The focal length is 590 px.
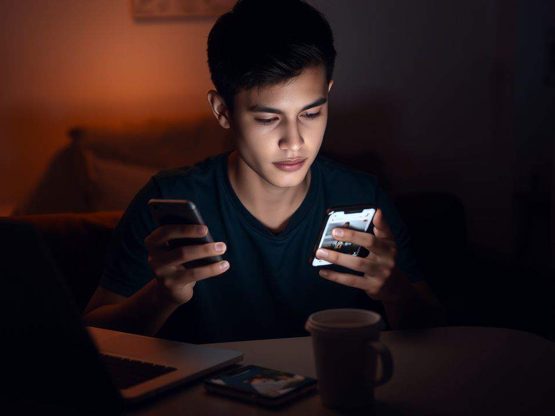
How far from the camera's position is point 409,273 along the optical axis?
1.45m

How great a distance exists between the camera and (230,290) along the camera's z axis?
1.49 meters

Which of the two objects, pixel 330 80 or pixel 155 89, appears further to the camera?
pixel 155 89

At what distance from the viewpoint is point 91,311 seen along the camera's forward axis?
1.31 metres

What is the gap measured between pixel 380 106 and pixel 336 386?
1.94 m

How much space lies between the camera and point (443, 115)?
259 cm

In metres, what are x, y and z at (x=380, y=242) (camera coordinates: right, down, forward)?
(0.19, 0.07, 1.11)

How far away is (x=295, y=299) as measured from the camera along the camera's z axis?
4.96 feet

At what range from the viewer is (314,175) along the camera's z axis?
5.19 ft

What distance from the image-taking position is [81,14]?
93.4 inches

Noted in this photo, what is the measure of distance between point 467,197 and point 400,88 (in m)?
0.57

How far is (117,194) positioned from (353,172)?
950 millimetres

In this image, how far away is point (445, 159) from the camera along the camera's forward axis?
8.57 ft

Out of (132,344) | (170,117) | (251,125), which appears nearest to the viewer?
(132,344)

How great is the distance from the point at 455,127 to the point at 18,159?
1.89 metres

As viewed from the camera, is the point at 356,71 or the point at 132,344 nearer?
the point at 132,344

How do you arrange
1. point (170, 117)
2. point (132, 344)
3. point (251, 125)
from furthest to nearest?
point (170, 117) > point (251, 125) > point (132, 344)

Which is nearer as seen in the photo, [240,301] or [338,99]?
[240,301]

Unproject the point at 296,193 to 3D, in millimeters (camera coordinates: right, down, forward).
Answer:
(50, -37, 1541)

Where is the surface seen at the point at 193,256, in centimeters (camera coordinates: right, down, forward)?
(-15, 9, 106)

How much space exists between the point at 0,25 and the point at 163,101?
2.41 ft

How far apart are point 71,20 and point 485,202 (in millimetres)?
1940

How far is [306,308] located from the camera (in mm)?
1522
